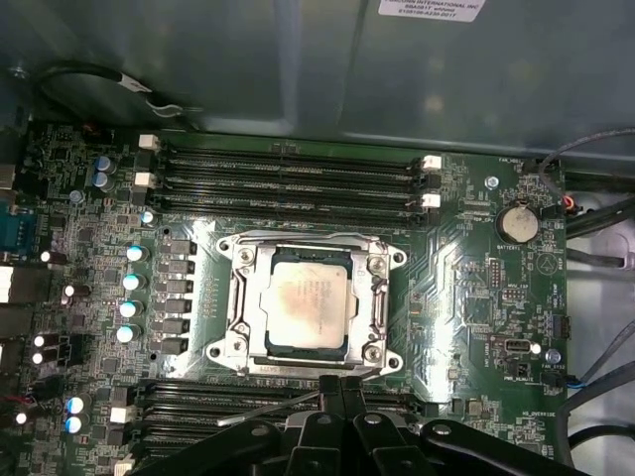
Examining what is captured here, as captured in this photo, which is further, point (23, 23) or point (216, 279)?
point (216, 279)

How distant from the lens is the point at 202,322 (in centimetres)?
20.6

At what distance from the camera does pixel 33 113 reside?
0.665 feet

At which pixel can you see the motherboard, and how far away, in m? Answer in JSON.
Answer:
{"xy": [465, 249], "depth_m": 0.217}

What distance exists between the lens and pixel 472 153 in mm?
225

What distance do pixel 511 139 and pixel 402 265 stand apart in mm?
88

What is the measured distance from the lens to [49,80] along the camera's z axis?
0.169 metres

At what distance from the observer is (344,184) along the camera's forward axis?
0.216m

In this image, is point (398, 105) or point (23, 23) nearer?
point (23, 23)

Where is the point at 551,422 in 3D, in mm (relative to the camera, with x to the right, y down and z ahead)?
(126, 97, 208)

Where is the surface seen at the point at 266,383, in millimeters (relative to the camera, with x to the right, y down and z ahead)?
(-25, 73, 203)

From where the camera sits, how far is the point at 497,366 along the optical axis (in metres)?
0.210

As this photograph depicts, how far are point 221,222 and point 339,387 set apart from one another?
0.111m

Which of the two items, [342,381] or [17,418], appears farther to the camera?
[17,418]

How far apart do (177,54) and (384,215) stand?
12.6 centimetres

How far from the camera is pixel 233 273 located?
206mm

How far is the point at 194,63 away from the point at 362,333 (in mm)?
147

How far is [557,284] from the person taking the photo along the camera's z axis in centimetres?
21.7
